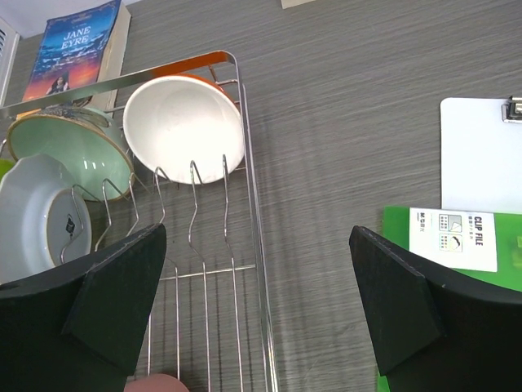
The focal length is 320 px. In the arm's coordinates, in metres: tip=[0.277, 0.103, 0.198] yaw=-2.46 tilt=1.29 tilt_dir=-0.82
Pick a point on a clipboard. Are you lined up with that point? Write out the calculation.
Clipboard: at (481, 156)
Where the gripper would land if it went straight down: (306, 286)
Offset right in the image ≈ 0.184 m
Offset up in the image ≈ 0.121 m
Image right, in the arm's axes = (cos(yaw), sin(yaw)) = (cos(-2.46), sin(-2.46)) = (-0.777, -0.630)
Image up, in the arm's axes = (-sin(yaw), cos(yaw)) = (0.630, -0.777)
Move = offset right × image right + offset up × image up = 0.184 × (-0.777, -0.630) + 0.121 × (0.630, -0.777) = (-0.067, -0.210) m
Goal = tip + move = (0.277, 0.103) + (-0.067, -0.210) = (0.210, -0.107) m
Distance to move = √((-0.067)² + (-0.210)²) = 0.220 m
Lined up (within 0.02 m)? 0.220 ≥ 0.02, so no
